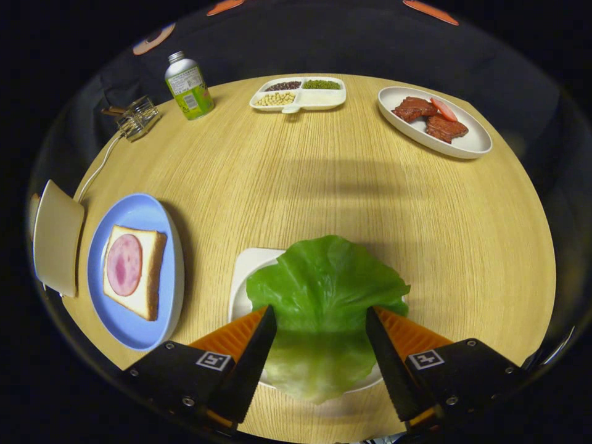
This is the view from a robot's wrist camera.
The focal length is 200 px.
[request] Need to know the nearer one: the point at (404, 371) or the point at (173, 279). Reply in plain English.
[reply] Going with the point at (404, 371).
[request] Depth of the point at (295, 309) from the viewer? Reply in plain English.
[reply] Around 0.131 m.
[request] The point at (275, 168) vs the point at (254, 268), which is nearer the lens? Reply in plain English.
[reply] It's the point at (254, 268).
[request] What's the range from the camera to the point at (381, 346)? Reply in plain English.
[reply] I'd estimate 0.087 m.
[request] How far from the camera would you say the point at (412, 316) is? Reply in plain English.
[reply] Maybe 0.138 m.
